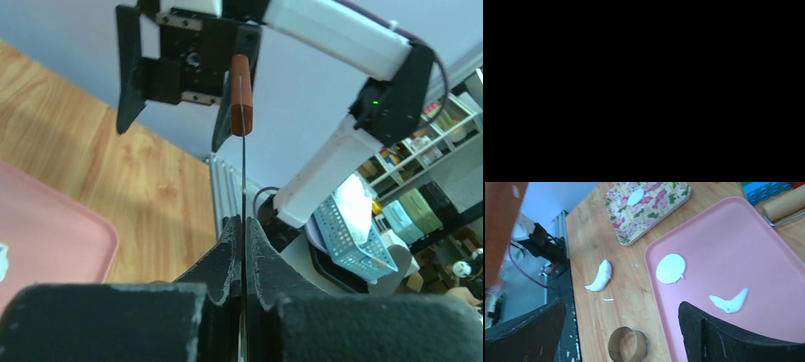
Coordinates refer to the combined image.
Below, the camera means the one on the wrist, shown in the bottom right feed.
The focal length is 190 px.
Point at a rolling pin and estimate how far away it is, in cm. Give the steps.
Pixel: (792, 199)
Endpoints: (788, 192), (797, 210)
Size in the image = sqrt((797 - 788)^2 + (210 - 192)^2) = 20 px
True size ≈ 3.0 cm
Distance = focal length * true size / size in the image = 190 * 3.0 / 20 = 28.5 cm
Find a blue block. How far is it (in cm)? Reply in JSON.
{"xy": [765, 188], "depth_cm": 31.2}
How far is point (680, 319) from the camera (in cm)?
13.2
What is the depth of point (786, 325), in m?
0.243
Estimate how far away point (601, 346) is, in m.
0.414
